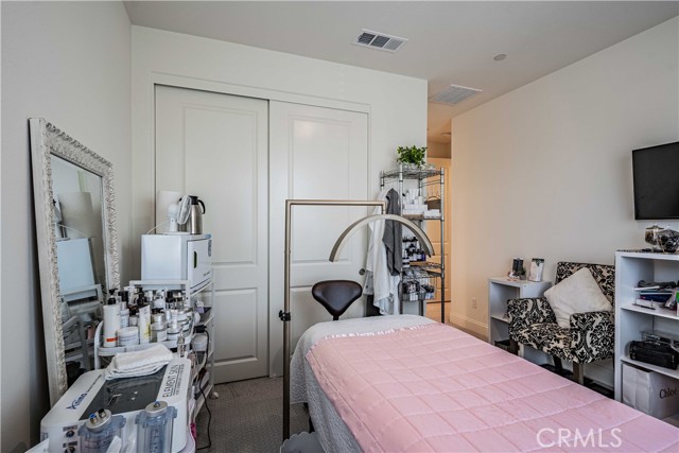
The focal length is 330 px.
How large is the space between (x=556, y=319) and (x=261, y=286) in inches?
100

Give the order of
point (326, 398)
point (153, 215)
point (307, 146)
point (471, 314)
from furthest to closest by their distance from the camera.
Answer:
point (471, 314) → point (307, 146) → point (153, 215) → point (326, 398)

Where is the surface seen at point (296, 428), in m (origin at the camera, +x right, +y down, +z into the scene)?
(-0.28, 1.32, 2.14)

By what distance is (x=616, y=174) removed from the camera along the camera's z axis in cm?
267

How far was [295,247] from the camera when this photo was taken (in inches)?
118

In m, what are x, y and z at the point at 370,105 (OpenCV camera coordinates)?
(0.31, -1.19, 3.22)

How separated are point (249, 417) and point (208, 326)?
68 cm

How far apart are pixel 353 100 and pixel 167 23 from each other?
1.62 meters

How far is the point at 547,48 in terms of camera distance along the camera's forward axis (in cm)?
274

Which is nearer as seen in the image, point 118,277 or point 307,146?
point 118,277

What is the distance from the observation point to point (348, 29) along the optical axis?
2.53 metres

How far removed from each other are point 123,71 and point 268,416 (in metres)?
2.58

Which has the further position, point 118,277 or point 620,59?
point 620,59

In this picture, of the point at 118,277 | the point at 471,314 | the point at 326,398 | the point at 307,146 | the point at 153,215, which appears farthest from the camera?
the point at 471,314

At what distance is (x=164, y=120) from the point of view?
2.60 metres

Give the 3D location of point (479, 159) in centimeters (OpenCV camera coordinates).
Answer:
(173, -83, 406)

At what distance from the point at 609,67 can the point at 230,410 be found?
402 centimetres

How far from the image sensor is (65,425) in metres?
0.90

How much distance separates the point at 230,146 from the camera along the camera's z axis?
278cm

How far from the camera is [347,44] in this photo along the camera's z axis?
8.97 ft

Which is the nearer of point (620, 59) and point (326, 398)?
point (326, 398)

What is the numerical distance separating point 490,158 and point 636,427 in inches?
130

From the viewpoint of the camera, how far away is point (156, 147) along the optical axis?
256 cm
